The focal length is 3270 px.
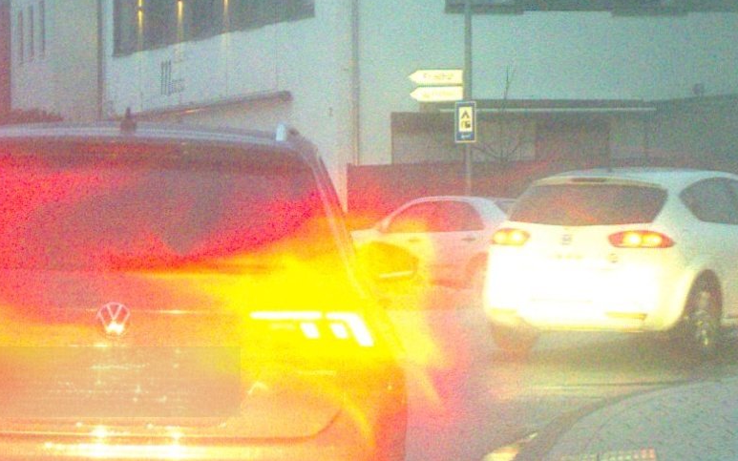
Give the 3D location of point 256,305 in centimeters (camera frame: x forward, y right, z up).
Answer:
(957, -33, -22)

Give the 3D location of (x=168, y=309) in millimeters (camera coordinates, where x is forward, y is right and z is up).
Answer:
(9538, -584, -230)

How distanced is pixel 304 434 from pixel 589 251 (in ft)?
49.8

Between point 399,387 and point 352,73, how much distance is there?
150 ft

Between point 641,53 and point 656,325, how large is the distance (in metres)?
32.0

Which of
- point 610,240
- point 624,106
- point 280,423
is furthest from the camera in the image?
point 624,106

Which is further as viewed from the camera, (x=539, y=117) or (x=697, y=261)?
(x=539, y=117)

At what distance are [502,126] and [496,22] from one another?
400 cm

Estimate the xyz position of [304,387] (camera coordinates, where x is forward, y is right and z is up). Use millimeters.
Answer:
(9546, -189, -456)

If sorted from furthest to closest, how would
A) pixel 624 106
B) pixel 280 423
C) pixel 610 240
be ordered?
pixel 624 106 → pixel 610 240 → pixel 280 423

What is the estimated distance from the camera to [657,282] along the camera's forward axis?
24383mm

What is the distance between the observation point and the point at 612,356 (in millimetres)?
24477

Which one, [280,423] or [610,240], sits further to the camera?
[610,240]

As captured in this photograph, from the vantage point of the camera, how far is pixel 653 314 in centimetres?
2439

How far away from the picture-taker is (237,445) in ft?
31.4

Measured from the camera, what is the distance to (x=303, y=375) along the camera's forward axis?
9.57 meters

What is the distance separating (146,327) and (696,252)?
50.4 feet

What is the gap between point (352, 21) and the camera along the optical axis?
2165 inches

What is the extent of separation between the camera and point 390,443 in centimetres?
951

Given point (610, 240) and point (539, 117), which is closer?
point (610, 240)

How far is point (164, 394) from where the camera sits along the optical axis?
9.54 m

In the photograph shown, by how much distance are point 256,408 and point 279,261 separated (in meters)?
0.43

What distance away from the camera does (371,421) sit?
961cm
